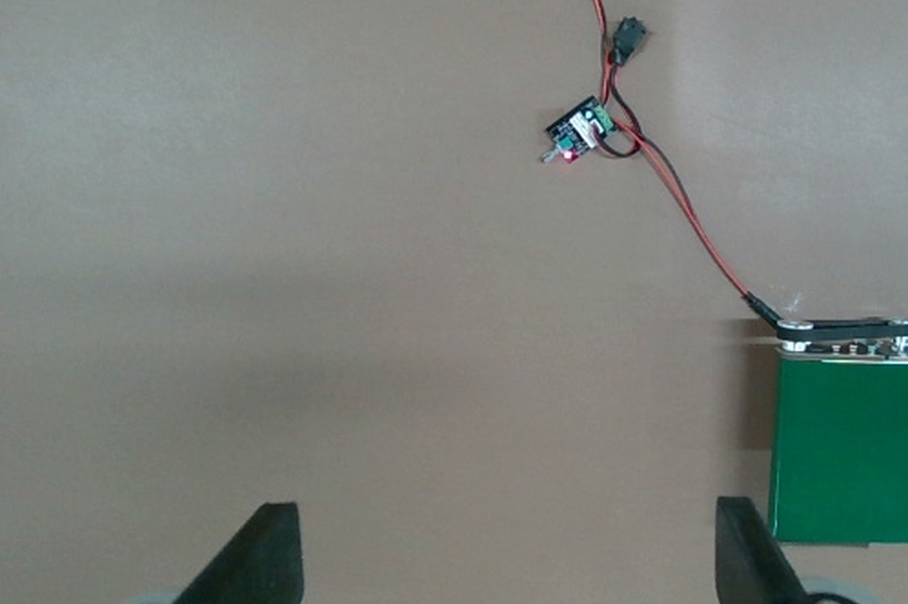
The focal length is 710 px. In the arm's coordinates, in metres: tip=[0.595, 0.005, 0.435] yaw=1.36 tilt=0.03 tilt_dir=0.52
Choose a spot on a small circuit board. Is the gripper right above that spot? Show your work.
Small circuit board: pixel (577, 133)
Spot straight below the gripper: (536, 267)
Gap right in the picture ≈ 0.036 m
Gap up in the picture ≈ 0.112 m
Picture right, in the arm's axes = (cos(yaw), sin(yaw)) = (cos(1.36), sin(1.36)) = (0.209, 0.978)
Picture up, in the arm's axes = (-sin(yaw), cos(yaw)) = (-0.978, 0.209)
Move = gap right × picture right + gap up × picture up = 0.036 × (0.209, 0.978) + 0.112 × (-0.978, 0.209) = (-0.102, 0.059) m
Target = tip + move = (0.595, 0.005) + (-0.102, 0.059) = (0.493, 0.064) m
Distance to move = √((-0.102)² + 0.059²) = 0.118 m
Lined up (within 0.02 m)? 0.118 ≥ 0.02, so no
